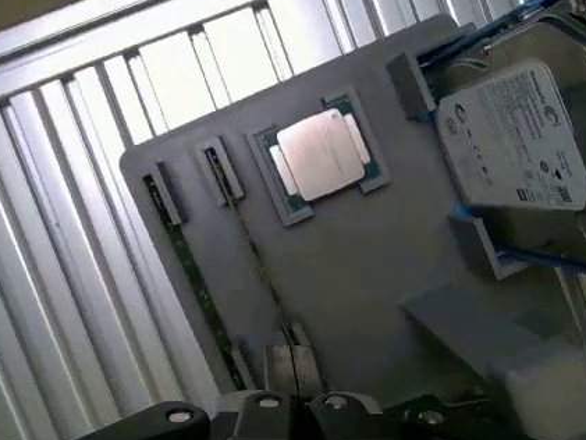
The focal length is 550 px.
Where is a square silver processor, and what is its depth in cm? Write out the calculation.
Position in the image: (319, 155)
Edge pixels: (279, 172), (361, 137)
Span in the image = √((361 - 279)² + (172 - 137)²) = 89 px
Real span ≈ 4.9 cm
Depth = focal length · real span / span in the image = 550 · 4.9 / 89 = 30.3 cm
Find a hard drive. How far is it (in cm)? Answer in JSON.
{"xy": [537, 120], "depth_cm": 20.7}
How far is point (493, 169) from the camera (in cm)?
25.8
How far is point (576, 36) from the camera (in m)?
0.17
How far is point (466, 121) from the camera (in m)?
0.26
